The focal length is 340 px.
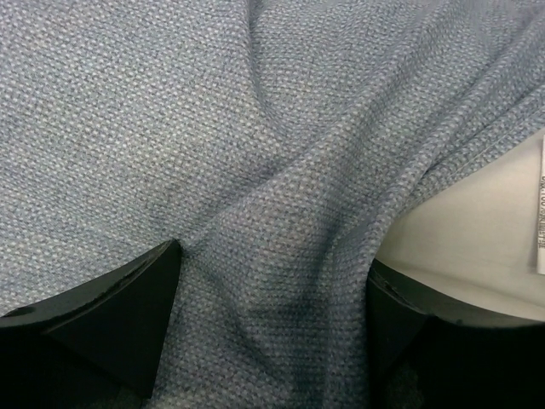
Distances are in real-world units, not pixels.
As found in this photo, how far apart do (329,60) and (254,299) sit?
0.109 metres

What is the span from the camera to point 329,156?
0.127 metres

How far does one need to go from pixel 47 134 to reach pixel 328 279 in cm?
13.3

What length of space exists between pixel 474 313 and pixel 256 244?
7.1 centimetres

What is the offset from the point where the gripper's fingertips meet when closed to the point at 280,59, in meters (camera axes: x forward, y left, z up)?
(0.003, -0.009, 0.085)

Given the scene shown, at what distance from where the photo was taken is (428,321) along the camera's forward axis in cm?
6.5

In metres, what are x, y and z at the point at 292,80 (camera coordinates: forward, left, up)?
(0.150, -0.010, 0.057)

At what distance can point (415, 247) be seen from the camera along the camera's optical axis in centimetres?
14.5

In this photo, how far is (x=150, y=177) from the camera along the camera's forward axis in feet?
0.457

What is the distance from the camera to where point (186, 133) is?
14.0 cm

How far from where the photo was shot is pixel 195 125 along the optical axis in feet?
0.461

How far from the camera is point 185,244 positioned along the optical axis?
142mm

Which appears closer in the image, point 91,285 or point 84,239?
point 91,285

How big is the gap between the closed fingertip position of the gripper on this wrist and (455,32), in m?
0.136

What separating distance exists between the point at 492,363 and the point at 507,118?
13.1cm

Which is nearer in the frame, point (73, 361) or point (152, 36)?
point (73, 361)

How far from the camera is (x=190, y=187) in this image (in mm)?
139

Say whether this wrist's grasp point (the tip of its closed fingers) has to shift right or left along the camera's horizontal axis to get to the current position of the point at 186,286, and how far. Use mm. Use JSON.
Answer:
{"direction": "left", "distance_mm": 29}

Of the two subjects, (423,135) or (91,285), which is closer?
(91,285)

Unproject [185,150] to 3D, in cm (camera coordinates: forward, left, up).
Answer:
(13.9, 3.6, 2.4)

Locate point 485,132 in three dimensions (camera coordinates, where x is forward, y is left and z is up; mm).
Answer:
(140, -91, 32)

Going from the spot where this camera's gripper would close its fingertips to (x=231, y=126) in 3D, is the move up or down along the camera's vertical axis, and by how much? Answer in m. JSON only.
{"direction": "up", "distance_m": 0.051}

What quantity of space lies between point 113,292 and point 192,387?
5.3cm

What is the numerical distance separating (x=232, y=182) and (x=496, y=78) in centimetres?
12.6

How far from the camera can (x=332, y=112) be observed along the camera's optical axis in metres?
0.143
